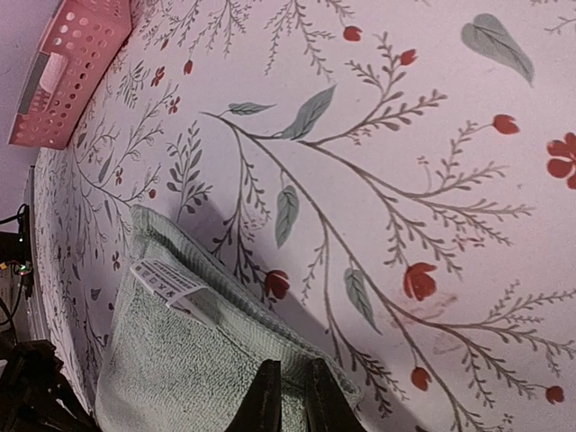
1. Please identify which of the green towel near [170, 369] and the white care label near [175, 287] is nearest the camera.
white care label
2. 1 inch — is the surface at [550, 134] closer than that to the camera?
no
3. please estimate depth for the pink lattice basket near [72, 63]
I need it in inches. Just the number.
9.3
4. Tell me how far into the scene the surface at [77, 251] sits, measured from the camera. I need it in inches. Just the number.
9.7
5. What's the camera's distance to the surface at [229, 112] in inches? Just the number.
5.6
